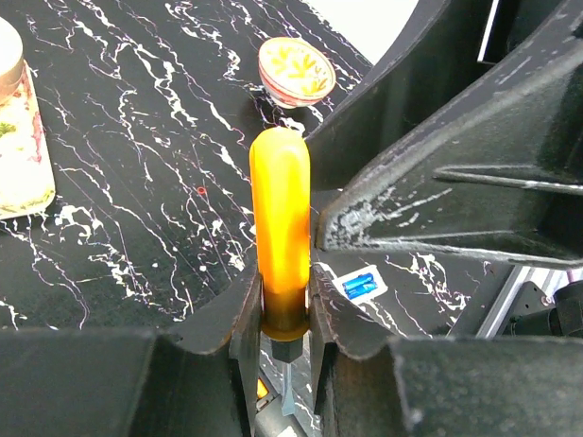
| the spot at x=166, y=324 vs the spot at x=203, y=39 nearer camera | The spot at x=166, y=324 |
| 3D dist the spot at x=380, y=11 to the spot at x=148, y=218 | 0.590 m |
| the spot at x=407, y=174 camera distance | 0.095 m |
